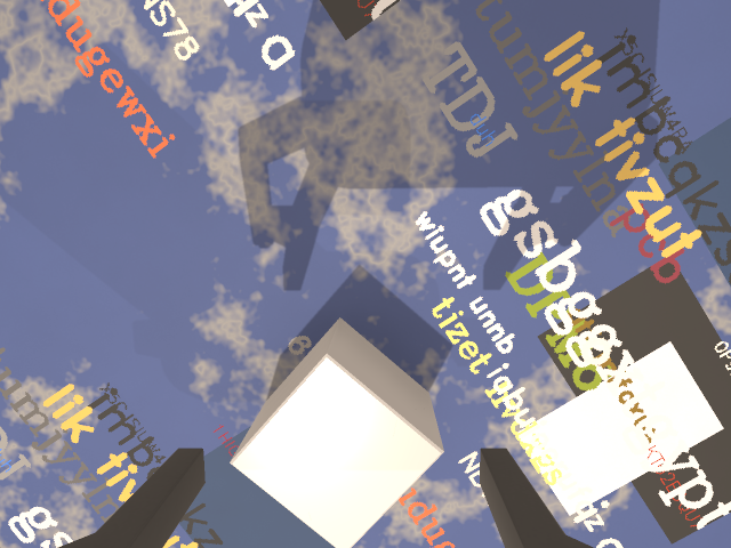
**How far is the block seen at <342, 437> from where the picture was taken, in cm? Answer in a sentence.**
Along the camera's viewing axis, the block seen at <342, 437> is 15.3 centimeters out.

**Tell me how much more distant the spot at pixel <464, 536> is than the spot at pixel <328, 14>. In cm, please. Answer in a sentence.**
With the spot at pixel <328, 14> set to zero depth, the spot at pixel <464, 536> sits at 3.0 centimeters.

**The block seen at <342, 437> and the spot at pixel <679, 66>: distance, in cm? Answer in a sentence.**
Between the block seen at <342, 437> and the spot at pixel <679, 66>, the distance is 18.8 centimeters.

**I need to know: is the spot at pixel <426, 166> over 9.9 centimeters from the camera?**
Yes

